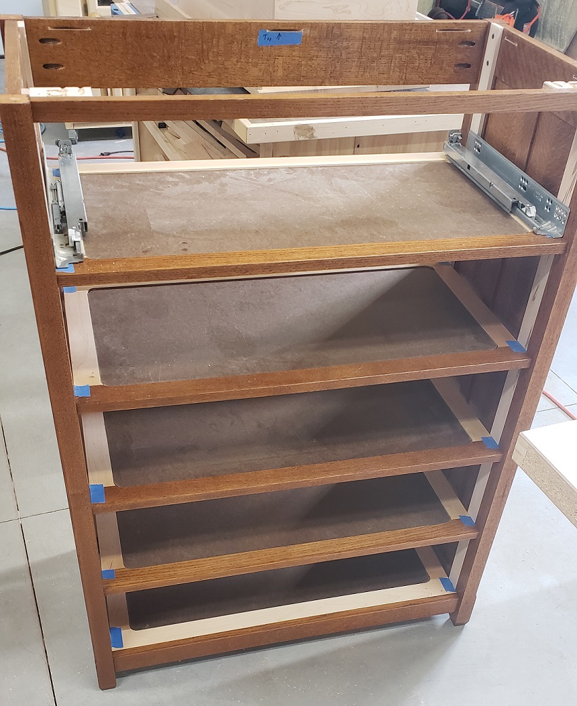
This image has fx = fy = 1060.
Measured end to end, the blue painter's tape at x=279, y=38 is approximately 0.08 m.
